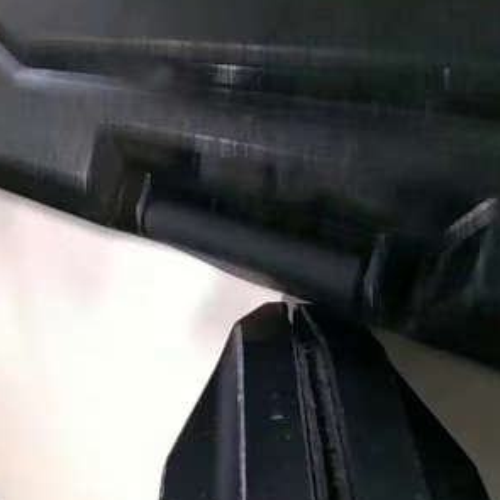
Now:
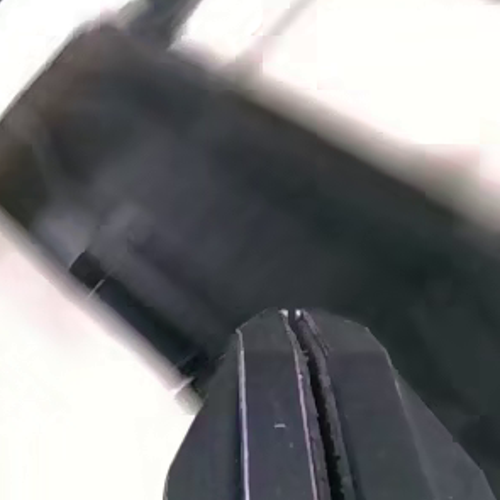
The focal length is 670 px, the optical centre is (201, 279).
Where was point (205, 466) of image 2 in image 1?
on the gripper
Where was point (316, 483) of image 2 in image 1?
on the gripper
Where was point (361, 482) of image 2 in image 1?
on the gripper
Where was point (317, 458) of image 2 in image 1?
on the gripper
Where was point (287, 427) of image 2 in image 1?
on the gripper
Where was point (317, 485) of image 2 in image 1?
on the gripper
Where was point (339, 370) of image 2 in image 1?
on the gripper
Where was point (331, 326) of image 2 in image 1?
on the gripper
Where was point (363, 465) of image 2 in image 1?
on the gripper
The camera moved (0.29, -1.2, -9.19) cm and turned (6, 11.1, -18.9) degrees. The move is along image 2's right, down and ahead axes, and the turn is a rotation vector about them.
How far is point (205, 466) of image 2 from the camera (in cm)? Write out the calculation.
In image 1: it moves with the camera, so can't triangulate
Depth by eye ≈ 6.5 cm
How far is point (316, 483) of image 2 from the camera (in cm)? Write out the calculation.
In image 1: it moves with the camera, so can't triangulate
Depth by eye ≈ 6.1 cm
